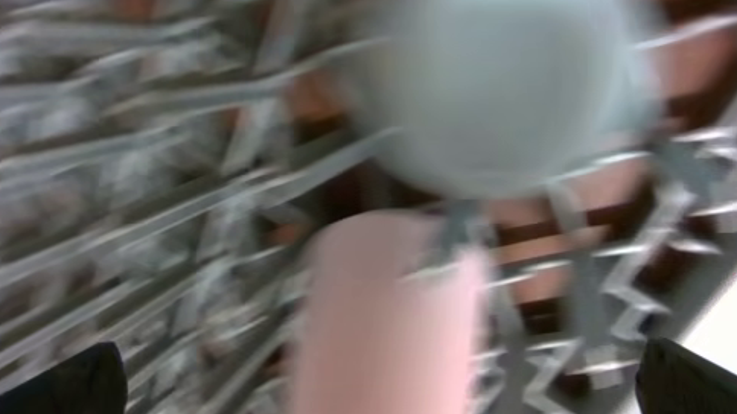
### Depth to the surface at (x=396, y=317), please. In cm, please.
about 16.1 cm

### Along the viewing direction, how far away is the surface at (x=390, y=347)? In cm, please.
about 15.4 cm

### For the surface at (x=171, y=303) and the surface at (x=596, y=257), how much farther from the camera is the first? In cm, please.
about 8.3 cm

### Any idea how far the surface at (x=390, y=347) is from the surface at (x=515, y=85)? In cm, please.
about 10.8 cm

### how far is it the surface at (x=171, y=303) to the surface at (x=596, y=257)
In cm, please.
about 22.3 cm

